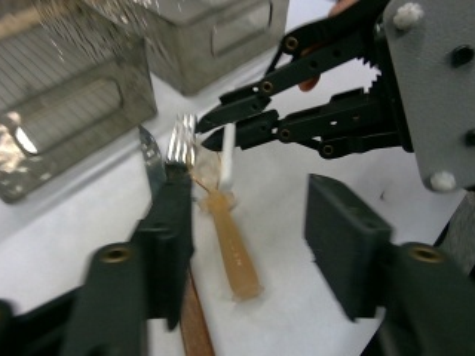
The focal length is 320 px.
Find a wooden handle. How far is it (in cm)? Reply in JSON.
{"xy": [247, 288], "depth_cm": 19.4}
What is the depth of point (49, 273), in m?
0.216
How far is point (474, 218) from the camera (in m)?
0.991
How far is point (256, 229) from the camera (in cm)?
23.5
